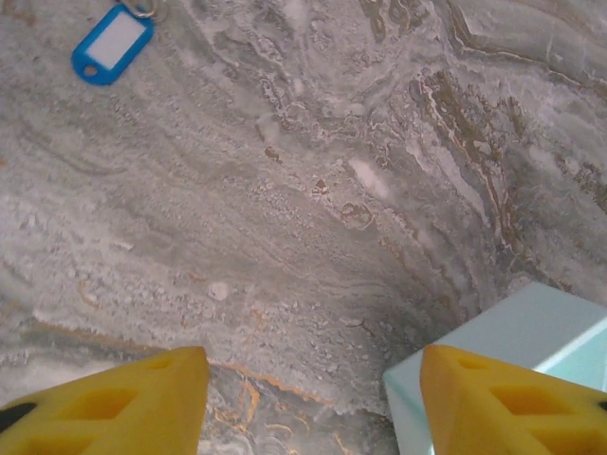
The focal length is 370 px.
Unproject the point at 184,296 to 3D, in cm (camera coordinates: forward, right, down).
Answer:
(19.7, -6.5, 3.6)

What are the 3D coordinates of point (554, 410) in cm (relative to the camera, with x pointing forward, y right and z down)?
(6.5, 4.3, 3.2)

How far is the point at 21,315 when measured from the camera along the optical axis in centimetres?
17.2

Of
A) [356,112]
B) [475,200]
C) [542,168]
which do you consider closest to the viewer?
[356,112]

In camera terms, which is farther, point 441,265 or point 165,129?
point 441,265

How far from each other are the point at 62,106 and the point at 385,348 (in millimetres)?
225

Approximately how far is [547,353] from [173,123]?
0.210 metres

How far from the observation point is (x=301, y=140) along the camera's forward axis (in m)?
0.222

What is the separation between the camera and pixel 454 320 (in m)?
0.255

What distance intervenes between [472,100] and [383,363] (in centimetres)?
19.5

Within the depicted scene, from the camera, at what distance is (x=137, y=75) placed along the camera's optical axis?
19.3 cm

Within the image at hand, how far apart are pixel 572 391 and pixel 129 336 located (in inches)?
7.29

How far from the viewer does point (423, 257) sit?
0.248 metres

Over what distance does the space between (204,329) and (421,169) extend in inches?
6.69

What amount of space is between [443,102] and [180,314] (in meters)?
0.219

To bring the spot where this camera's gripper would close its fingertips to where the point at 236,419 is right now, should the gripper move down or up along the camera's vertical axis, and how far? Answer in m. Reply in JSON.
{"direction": "down", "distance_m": 0.070}

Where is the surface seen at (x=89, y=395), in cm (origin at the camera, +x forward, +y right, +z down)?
(7.0, -4.1, 3.2)

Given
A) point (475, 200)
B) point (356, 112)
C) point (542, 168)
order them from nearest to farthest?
point (356, 112) < point (475, 200) < point (542, 168)

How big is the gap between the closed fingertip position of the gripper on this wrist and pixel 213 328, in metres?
0.122

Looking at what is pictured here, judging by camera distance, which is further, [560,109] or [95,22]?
[560,109]

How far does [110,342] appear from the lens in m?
0.184

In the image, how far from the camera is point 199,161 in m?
0.202

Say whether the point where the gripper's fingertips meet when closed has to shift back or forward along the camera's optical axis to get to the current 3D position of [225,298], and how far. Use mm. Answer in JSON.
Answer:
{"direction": "forward", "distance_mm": 111}

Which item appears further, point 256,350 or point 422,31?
point 422,31

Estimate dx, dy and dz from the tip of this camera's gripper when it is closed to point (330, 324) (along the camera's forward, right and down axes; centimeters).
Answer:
(13.1, 1.2, 2.3)

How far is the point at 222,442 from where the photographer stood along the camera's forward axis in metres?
0.200

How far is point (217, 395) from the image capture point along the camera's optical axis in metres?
0.200
